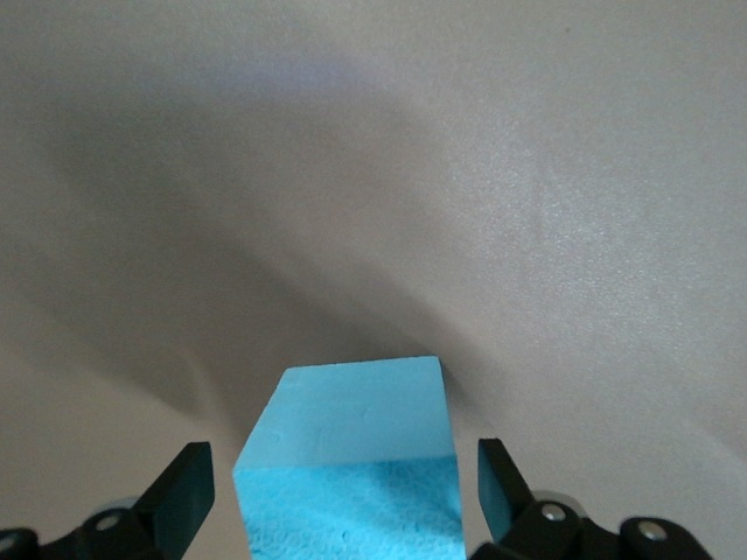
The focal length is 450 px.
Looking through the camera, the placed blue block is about 11.4 cm away.
